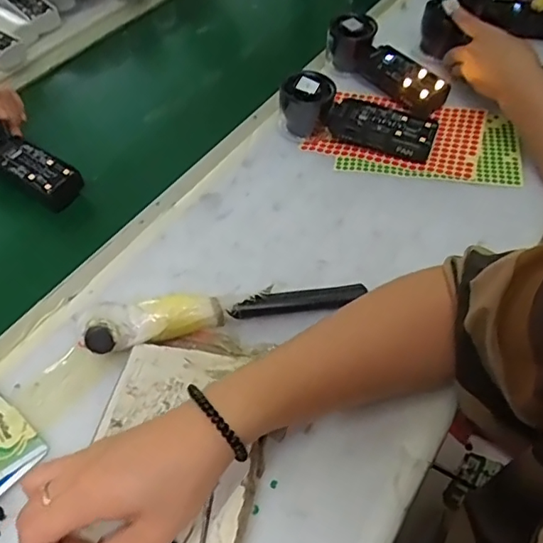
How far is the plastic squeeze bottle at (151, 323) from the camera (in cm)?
40.6
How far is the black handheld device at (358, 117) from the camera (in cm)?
55.2
